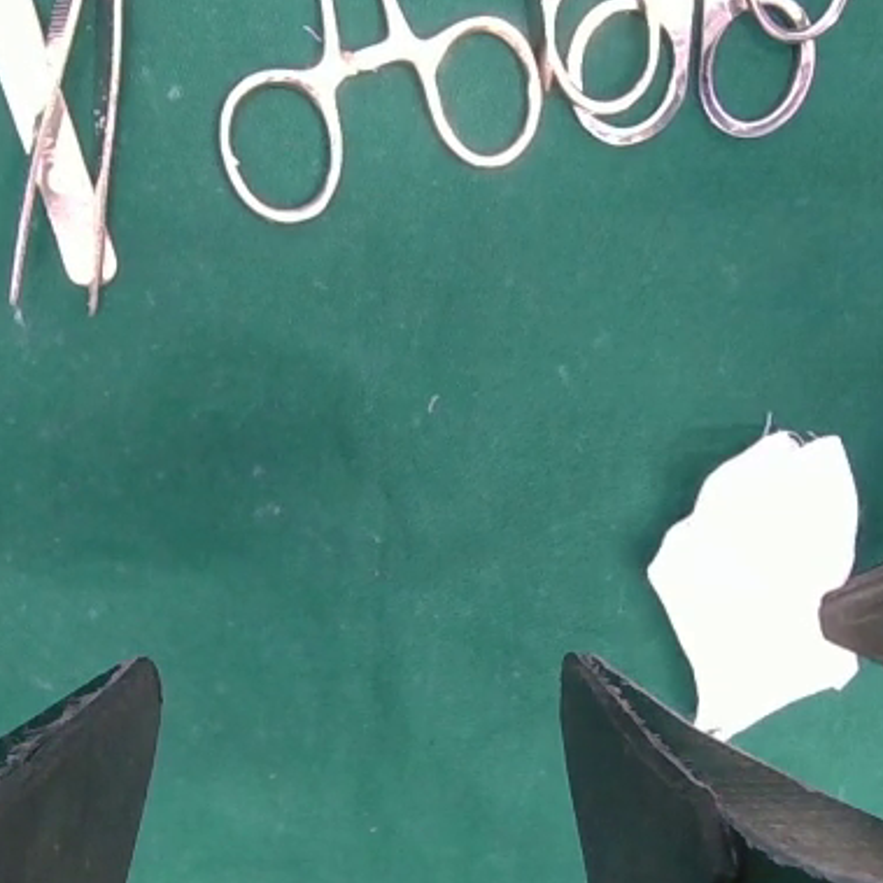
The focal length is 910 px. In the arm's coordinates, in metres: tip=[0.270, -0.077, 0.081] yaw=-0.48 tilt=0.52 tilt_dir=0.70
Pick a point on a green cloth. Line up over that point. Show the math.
Green cloth: at (352, 464)
Going straight down, the gripper lands at: (311, 524)
Gap right in the picture: about 0.010 m
Gap up in the picture: about 0.014 m
Picture right, in the arm's axes = (cos(yaw), sin(yaw)) = (cos(-0.48), sin(-0.48)) = (0.887, -0.462)
Picture up, in the arm's axes = (-sin(yaw), cos(yaw)) = (0.462, 0.887)
Move = gap right * picture right + gap up * picture up = 0.010 * (0.887, -0.462) + 0.014 * (0.462, 0.887) = (0.015, 0.008) m
Target = tip + move = (0.270, -0.077) + (0.015, 0.008) = (0.285, -0.069) m
Distance to move = sqrt(0.015^2 + 0.008^2) = 0.017 m
Lined up before moving (within 0.02 m)? 0.017 < 0.02, so yes
